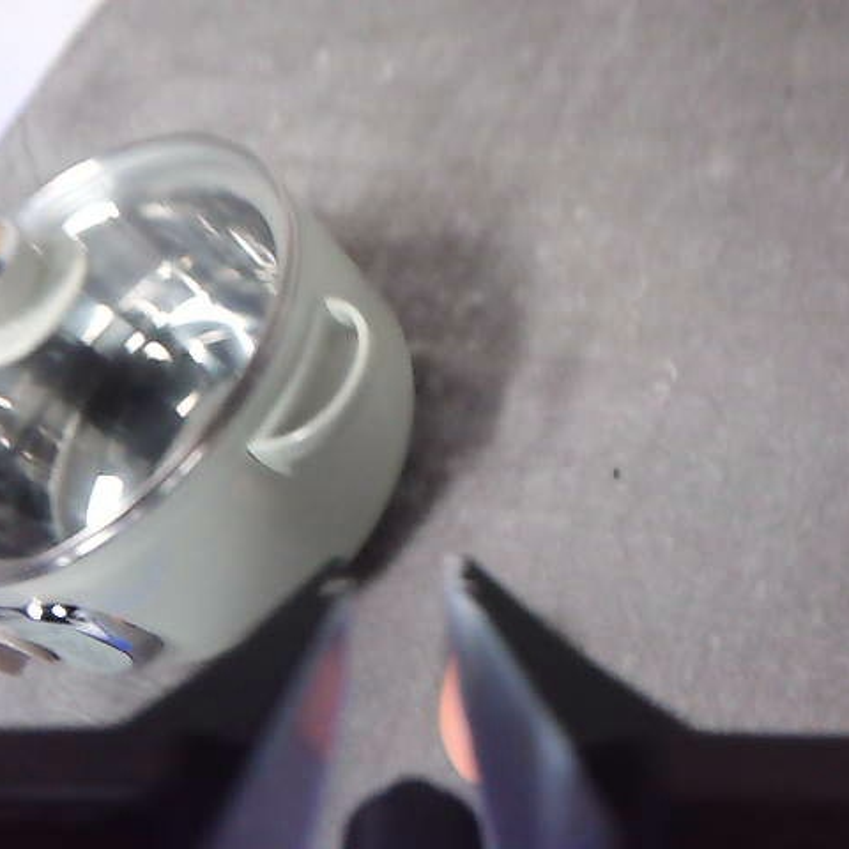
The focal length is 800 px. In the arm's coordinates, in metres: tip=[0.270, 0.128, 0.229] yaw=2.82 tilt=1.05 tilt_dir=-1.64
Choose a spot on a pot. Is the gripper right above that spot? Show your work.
Pot: pixel (145, 423)
Where the gripper would land: (628, 812)
Error right in the image ≈ -0.243 m
Error up in the image ≈ 0.218 m
Image right, in the arm's axes = (cos(yaw), sin(yaw)) = (cos(2.82), sin(2.82)) = (-0.949, 0.316)
Image up, in the arm's axes = (-sin(yaw), cos(yaw)) = (-0.316, -0.949)
Move = error right × image right + error up × image up = -0.243 × (-0.949, 0.316) + 0.218 × (-0.316, -0.949) = (0.162, -0.284) m
New position = tip + move = (0.270, 0.128) + (0.162, -0.284) = (0.432, -0.156) m
Distance to move = √(0.162² + (-0.284)²) = 0.327 m
Lined up (within 0.02 m)? 0.327 ≥ 0.02, so no
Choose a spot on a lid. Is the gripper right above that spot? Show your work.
Lid: pixel (98, 326)
Where the gripper would land: (628, 812)
Error right in the image ≈ -0.234 m
Error up in the image ≈ 0.241 m
Image right, in the arm's axes = (cos(yaw), sin(yaw)) = (cos(2.82), sin(2.82)) = (-0.949, 0.316)
Image up, in the arm's axes = (-sin(yaw), cos(yaw)) = (-0.316, -0.949)
Move = error right × image right + error up × image up = -0.234 × (-0.949, 0.316) + 0.241 × (-0.316, -0.949) = (0.146, -0.303) m
New position = tip + move = (0.270, 0.128) + (0.146, -0.303) = (0.416, -0.175) m
Distance to move = √(0.146² + (-0.303)²) = 0.336 m
Lined up (within 0.02 m)? 0.336 ≥ 0.02, so no
